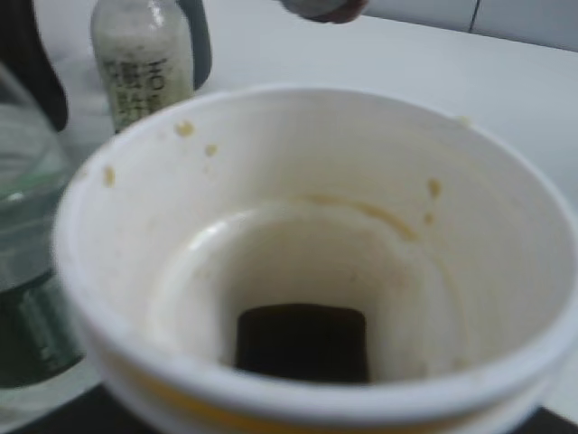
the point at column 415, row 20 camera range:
0.644 metres
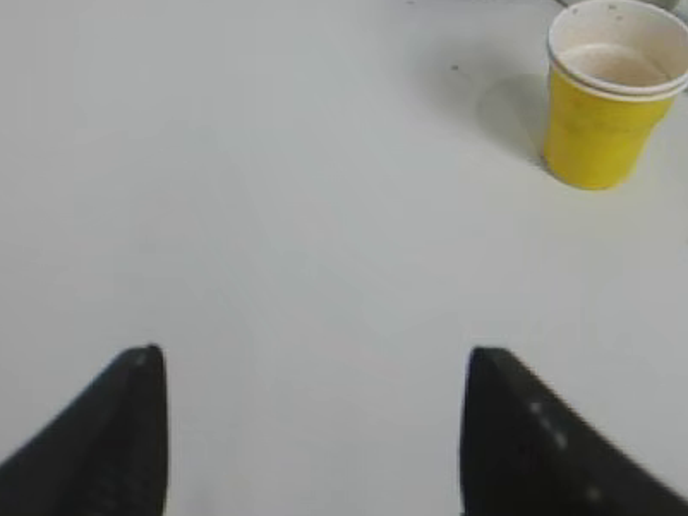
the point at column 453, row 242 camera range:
0.443 metres
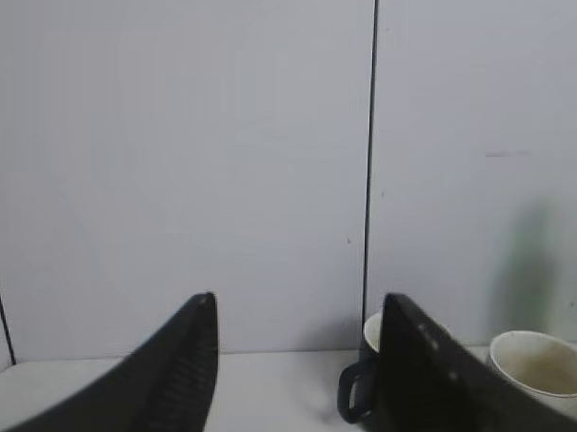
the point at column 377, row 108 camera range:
0.445 metres
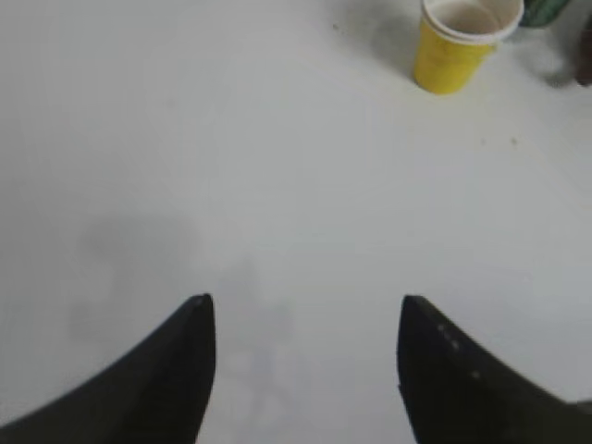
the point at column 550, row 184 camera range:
0.367 metres
